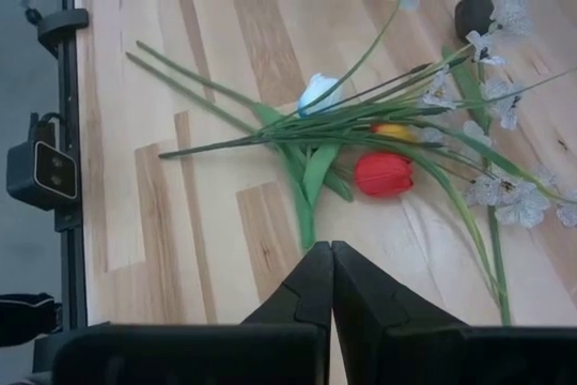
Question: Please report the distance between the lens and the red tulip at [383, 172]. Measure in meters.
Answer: About 0.269 m.

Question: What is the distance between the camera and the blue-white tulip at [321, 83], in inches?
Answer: Roughly 11.8 in.

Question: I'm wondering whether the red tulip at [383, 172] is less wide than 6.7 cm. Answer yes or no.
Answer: Yes

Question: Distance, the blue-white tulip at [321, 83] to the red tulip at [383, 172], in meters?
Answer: Around 0.096 m, point to point.

